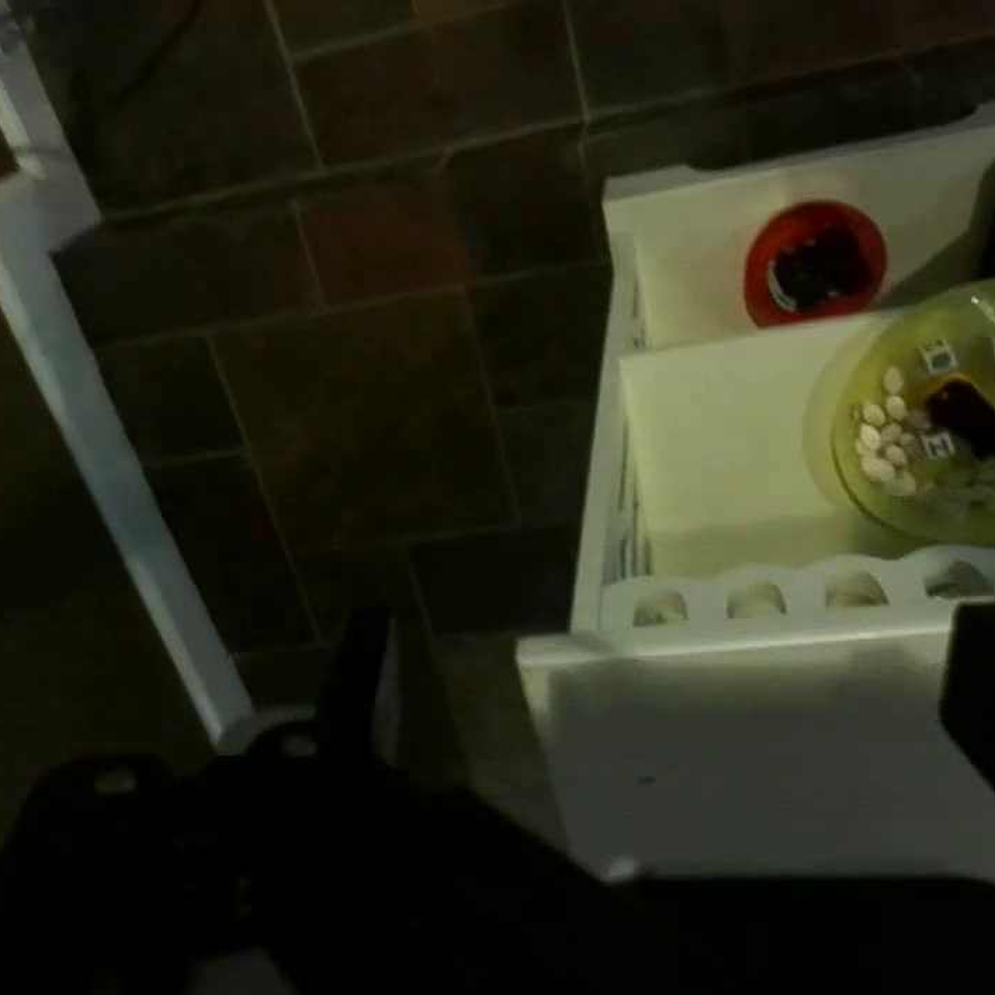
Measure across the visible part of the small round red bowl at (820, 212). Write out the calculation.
True size ≈ 11.9 cm
Opposite edges: (744, 271), (886, 249)
Size in the image = √((886 - 744)² + (271 - 249)²) = 144 px
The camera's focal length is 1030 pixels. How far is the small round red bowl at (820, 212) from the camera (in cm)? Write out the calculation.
Depth = focal length × true size / size in the image = 1030 × 11.9 / 144 = 85.1 cm
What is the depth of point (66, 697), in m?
1.189
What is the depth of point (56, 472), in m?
1.193
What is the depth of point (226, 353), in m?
1.238
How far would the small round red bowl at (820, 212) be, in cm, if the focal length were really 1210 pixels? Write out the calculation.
Depth = focal length × true size / size in the image = 1210 × 11.9 / 144 = 100.0 cm
